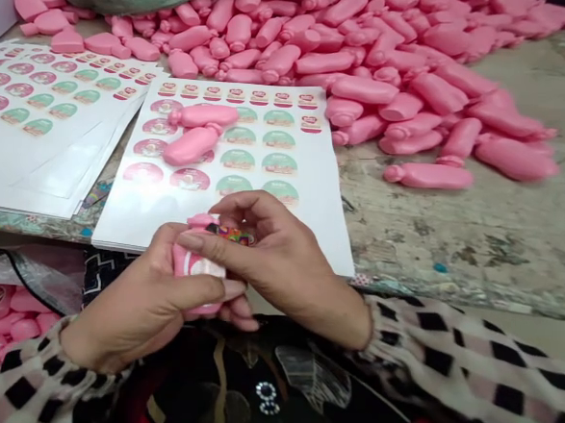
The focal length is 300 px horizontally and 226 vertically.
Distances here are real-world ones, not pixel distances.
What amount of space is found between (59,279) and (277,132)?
15.14 inches

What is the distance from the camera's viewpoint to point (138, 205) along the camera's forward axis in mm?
297

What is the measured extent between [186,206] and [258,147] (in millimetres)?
133

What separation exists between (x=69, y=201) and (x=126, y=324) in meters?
0.20

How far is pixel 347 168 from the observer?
430 mm

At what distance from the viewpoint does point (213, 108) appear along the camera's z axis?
14.22 inches

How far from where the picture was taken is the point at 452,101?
42.9 cm

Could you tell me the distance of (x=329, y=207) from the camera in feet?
1.20

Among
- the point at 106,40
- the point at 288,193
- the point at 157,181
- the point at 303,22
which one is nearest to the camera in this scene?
the point at 157,181

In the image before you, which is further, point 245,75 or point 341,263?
point 245,75

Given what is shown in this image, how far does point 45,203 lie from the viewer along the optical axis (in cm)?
28.4

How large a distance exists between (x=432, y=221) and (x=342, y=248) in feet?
0.44

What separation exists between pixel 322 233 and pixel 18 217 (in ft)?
1.06

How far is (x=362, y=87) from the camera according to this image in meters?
0.41

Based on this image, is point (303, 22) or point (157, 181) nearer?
point (157, 181)

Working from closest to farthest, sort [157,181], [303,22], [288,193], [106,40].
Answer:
[157,181], [288,193], [106,40], [303,22]

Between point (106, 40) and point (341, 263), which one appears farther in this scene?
point (106, 40)

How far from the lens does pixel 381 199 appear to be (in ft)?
1.39

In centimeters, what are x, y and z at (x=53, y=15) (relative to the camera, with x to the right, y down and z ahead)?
(-39.3, -46.7, 37.1)

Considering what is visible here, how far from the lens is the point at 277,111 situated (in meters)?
0.41

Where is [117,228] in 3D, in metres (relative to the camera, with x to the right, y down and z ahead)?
(-0.159, 0.028, 0.281)

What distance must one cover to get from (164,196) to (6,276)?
0.846 feet

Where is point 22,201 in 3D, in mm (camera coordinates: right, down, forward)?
(-283, -3, 275)
